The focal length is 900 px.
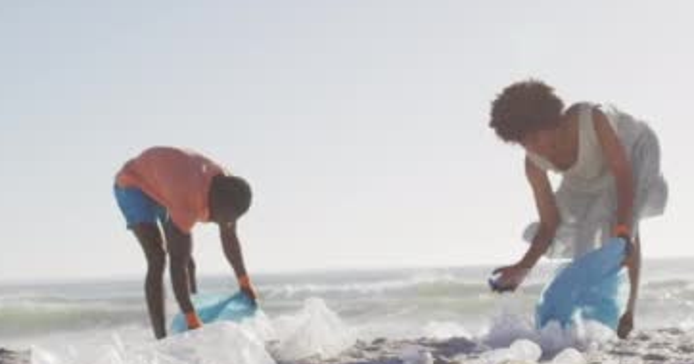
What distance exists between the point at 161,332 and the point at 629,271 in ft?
7.11

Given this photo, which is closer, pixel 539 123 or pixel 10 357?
pixel 539 123

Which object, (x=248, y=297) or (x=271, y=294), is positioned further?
(x=271, y=294)

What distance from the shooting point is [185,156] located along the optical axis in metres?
3.73

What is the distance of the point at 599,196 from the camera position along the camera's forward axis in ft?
14.0

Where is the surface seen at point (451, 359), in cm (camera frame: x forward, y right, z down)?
(362, 43, 72)

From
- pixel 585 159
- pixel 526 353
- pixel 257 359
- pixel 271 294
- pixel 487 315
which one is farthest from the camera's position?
pixel 271 294

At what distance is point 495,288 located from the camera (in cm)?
394

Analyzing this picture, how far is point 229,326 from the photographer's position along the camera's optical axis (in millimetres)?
1797

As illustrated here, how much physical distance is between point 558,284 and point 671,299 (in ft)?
18.3

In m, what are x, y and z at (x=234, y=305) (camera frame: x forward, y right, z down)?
(4.09, -0.51, 0.57)

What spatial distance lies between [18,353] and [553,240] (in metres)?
2.84

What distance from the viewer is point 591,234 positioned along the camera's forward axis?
14.1 ft

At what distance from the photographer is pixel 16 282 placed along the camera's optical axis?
30.2m

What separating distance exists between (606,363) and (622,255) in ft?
2.42

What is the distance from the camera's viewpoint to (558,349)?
3.59 m

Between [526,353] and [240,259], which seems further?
[240,259]

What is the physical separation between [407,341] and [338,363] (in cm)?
105

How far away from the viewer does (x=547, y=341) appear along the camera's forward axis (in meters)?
3.63

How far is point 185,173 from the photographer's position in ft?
12.0

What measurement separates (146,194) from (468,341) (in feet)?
5.40

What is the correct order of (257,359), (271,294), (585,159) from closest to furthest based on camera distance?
(257,359) < (585,159) < (271,294)

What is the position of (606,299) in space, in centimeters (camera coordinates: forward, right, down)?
(382, 112, 51)
